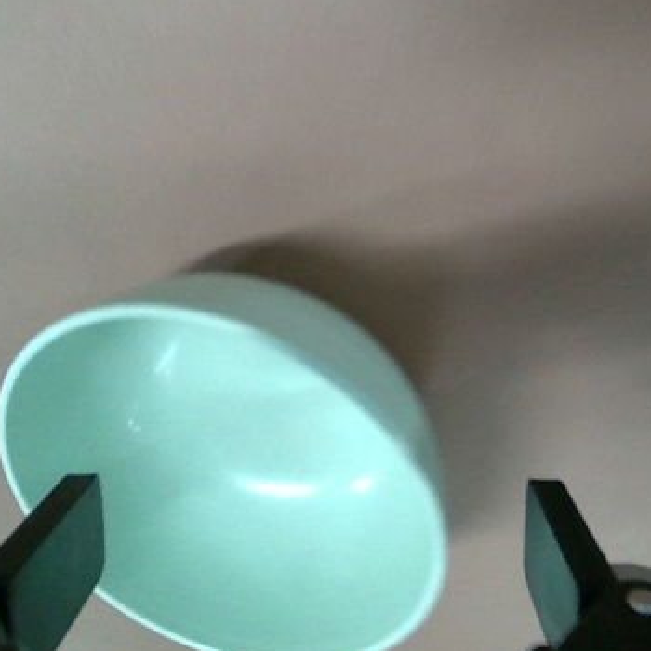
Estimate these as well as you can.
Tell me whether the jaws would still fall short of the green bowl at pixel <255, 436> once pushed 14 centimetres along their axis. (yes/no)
No
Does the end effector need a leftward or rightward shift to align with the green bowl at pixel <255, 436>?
left
